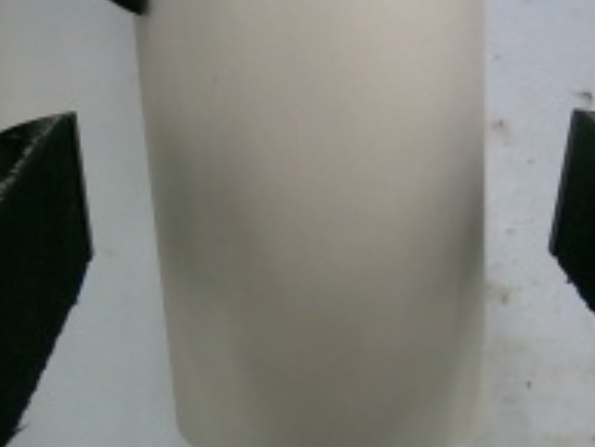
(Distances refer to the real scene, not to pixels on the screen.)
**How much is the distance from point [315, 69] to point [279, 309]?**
3.0 cm or so.

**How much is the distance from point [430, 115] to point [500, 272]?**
17.9 cm or so.

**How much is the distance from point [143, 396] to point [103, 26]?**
15.1 cm or so.

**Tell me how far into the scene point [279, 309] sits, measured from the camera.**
Roughly 8.5 cm.

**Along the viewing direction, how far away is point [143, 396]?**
Estimated at 20.8 cm.

